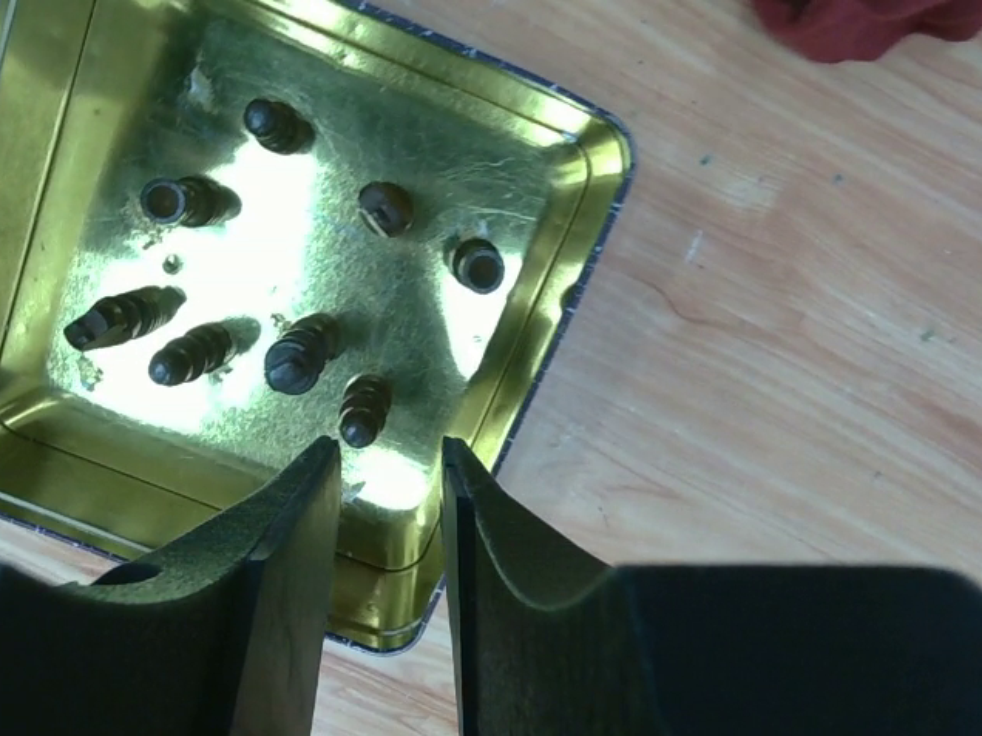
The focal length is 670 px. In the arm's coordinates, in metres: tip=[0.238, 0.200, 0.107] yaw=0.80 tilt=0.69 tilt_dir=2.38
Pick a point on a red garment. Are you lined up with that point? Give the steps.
Red garment: pixel (851, 39)
Where the gripper would land if it went straight down: (401, 375)
Error right in the picture ≈ 0.140 m
Error up in the picture ≈ 0.108 m
Picture right, in the arm's axes = (cos(yaw), sin(yaw)) = (cos(0.80), sin(0.80)) = (0.697, 0.717)
Picture up, in the arm's axes = (-sin(yaw), cos(yaw)) = (-0.717, 0.697)
Move = error right × picture right + error up × picture up = 0.140 × (0.697, 0.717) + 0.108 × (-0.717, 0.697) = (0.020, 0.176) m
New position = tip + move = (0.238, 0.200) + (0.020, 0.176) = (0.258, 0.376) m
Distance to move = √(0.020² + 0.176²) = 0.177 m
Lined up (within 0.02 m)? 0.177 ≥ 0.02, so no
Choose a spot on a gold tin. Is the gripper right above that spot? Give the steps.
Gold tin: pixel (37, 431)
Where the gripper would land if it went straight down: (401, 375)
Error right in the picture ≈ -0.130 m
Error up in the picture ≈ -0.019 m
Picture right, in the arm's axes = (cos(yaw), sin(yaw)) = (cos(0.80), sin(0.80)) = (0.697, 0.717)
Picture up, in the arm's axes = (-sin(yaw), cos(yaw)) = (-0.717, 0.697)
Move = error right × picture right + error up × picture up = -0.130 × (0.697, 0.717) + (-0.019) × (-0.717, 0.697) = (-0.077, -0.106) m
New position = tip + move = (0.238, 0.200) + (-0.077, -0.106) = (0.161, 0.094) m
Distance to move = √((-0.077)² + (-0.106)²) = 0.131 m
Lined up (within 0.02 m)? 0.131 ≥ 0.02, so no
